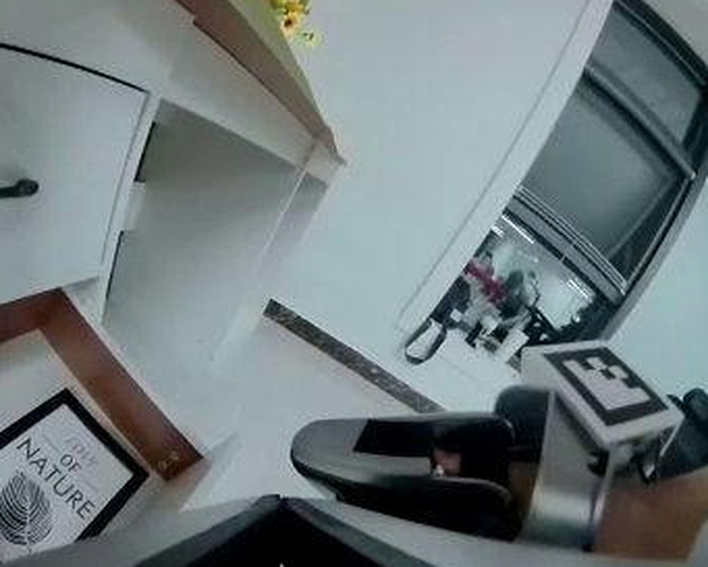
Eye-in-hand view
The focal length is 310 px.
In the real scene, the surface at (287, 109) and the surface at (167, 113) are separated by 17.9 inches, point to point.
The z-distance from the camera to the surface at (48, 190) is 6.6 inches.
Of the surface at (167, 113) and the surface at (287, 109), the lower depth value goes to the surface at (287, 109).
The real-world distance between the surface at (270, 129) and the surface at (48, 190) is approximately 15.6 inches.
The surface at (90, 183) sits 8.2 inches from the camera.
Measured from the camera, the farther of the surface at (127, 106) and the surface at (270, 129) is the surface at (270, 129).
